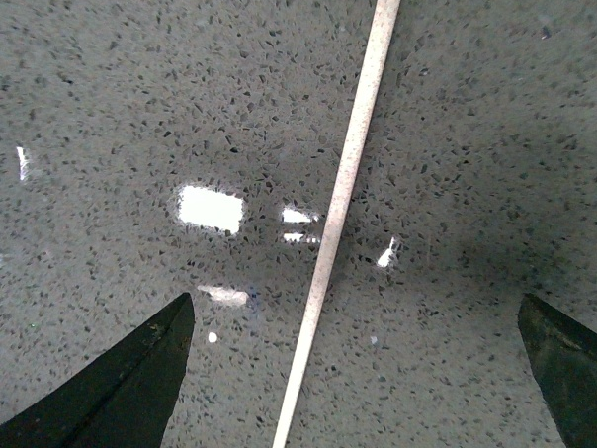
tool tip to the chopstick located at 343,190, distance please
50 mm
